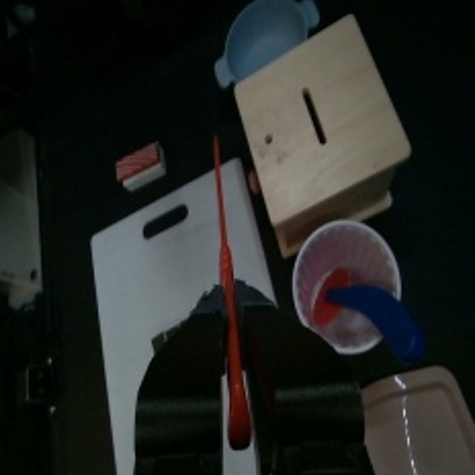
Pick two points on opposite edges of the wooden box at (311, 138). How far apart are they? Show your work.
Physical size ≈ 16.4 cm
Opposite edges: (254, 163), (391, 104)
Apparent size = √((391 - 254)² + (163 - 104)²) = 149 px
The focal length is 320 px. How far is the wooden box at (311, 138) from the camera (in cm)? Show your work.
Distance = focal length · physical size / apparent size = 320 · 16.4 / 149 = 35.2 cm
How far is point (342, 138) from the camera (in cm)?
36.6
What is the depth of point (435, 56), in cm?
46.6
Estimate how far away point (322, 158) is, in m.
0.365
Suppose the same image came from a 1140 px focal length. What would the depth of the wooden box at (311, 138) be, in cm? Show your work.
Distance = focal length · physical size / apparent size = 1140 · 16.4 / 149 = 125.5 cm
